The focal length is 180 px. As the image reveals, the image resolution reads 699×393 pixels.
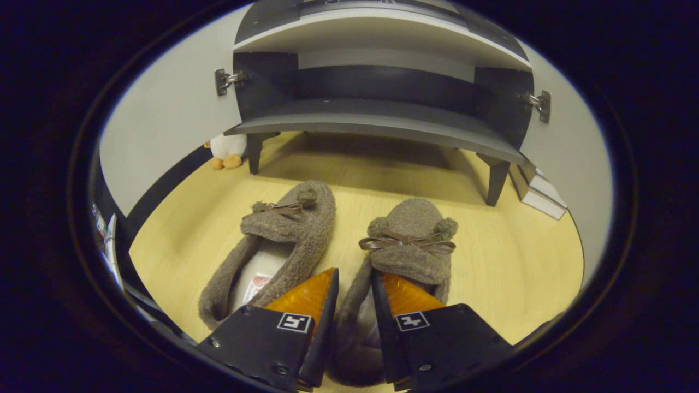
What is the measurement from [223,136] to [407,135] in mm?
362

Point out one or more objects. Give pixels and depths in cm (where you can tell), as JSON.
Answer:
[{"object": "shoe cabinet", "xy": [377, 123], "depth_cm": 17.4}, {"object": "floor", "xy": [508, 262]}]

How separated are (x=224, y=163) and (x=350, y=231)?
1.095ft

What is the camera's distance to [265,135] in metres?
0.25

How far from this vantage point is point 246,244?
5.74 inches

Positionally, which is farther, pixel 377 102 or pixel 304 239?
pixel 377 102

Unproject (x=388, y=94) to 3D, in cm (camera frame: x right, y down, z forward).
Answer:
(9.2, -28.8, 34.0)

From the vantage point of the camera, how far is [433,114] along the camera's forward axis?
0.769 ft

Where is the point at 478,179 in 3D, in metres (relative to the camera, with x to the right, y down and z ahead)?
(0.261, -0.048, 0.285)

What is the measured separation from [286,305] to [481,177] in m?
0.40

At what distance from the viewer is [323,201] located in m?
0.18

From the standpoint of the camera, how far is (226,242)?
18.2 centimetres

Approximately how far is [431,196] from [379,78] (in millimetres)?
328

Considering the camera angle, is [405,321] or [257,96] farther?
[257,96]

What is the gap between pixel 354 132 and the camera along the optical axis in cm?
17.9

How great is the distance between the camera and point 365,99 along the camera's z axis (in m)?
0.30

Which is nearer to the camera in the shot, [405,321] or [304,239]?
[405,321]

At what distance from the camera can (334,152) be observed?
34.4cm
